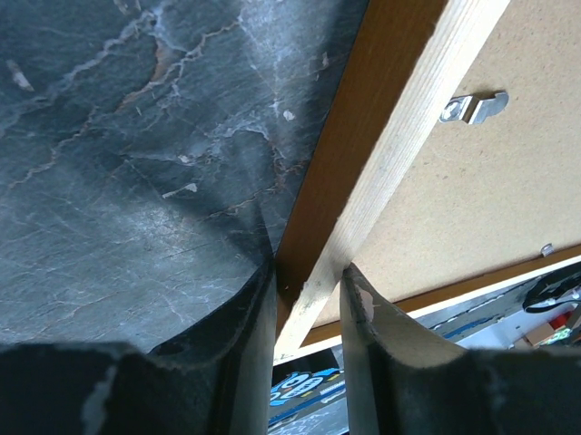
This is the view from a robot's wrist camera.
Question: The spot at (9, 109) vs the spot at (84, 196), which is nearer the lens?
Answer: The spot at (9, 109)

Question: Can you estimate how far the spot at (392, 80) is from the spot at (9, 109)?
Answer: Approximately 7.2 cm

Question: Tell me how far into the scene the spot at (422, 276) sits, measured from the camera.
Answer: Approximately 21.1 cm

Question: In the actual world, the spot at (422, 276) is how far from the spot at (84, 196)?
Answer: Approximately 17.3 cm

